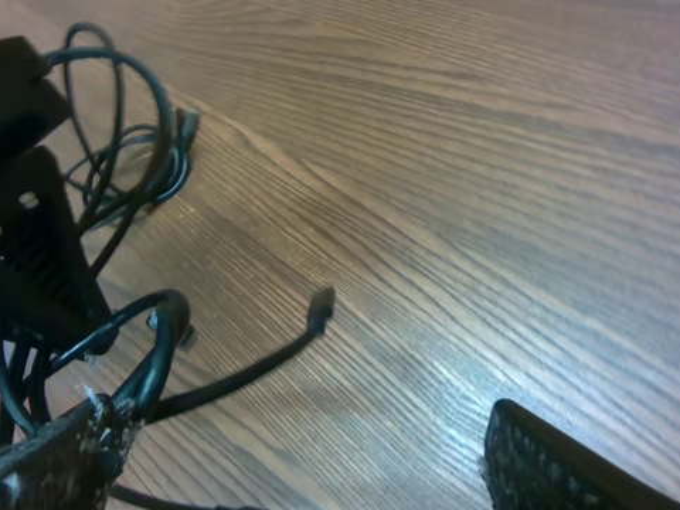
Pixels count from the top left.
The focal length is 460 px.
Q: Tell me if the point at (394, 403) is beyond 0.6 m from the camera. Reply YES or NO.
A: NO
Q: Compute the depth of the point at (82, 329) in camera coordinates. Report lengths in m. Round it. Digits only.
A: 0.16
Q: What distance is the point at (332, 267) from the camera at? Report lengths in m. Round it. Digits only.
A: 0.31
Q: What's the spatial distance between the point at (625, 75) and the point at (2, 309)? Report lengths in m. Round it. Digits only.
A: 0.36
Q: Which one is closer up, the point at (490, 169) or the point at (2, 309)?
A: point at (2, 309)
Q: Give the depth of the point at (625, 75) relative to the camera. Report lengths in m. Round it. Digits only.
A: 0.30
